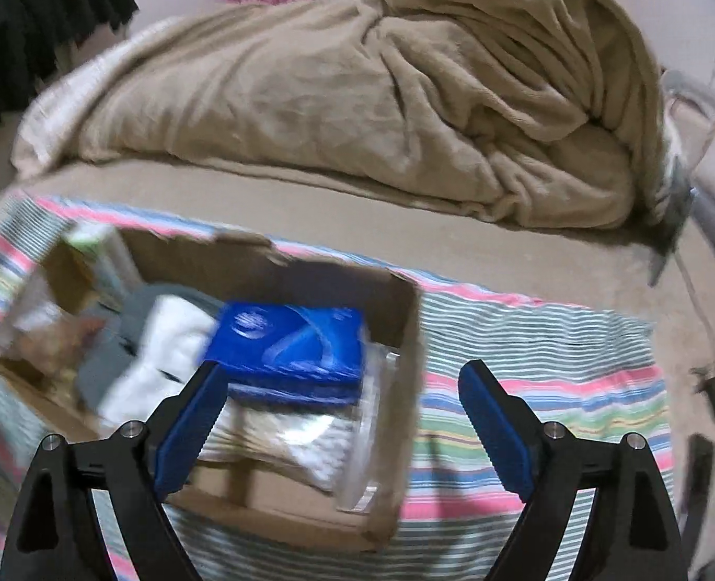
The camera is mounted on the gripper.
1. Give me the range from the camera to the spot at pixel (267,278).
In camera coordinates, the spot at pixel (267,278) has a depth of 6.6 inches.
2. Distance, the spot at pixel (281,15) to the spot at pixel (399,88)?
In the real scene, the spot at pixel (281,15) and the spot at pixel (399,88) are separated by 13.9 inches, point to point.
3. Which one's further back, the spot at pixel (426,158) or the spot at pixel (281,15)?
Of the spot at pixel (426,158) and the spot at pixel (281,15), the more distant from the viewpoint is the spot at pixel (281,15).
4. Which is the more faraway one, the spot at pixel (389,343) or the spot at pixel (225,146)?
Of the spot at pixel (389,343) and the spot at pixel (225,146), the one farther from the camera is the spot at pixel (225,146).
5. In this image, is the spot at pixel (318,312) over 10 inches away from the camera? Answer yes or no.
no
